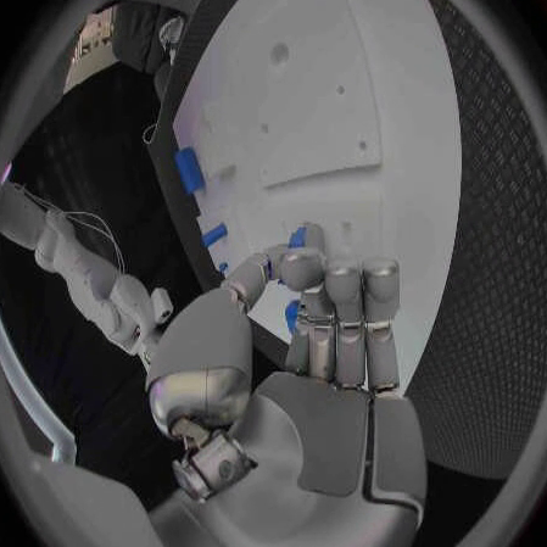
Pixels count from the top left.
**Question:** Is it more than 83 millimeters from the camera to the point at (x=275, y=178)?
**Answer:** Yes.

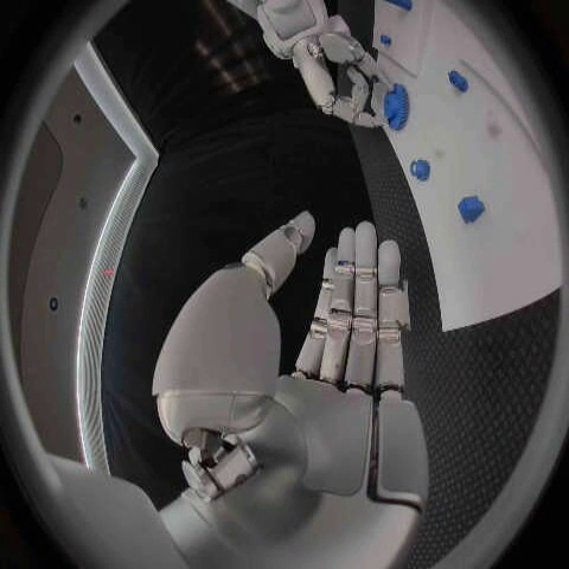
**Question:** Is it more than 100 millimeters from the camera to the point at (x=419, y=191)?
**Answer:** Yes.

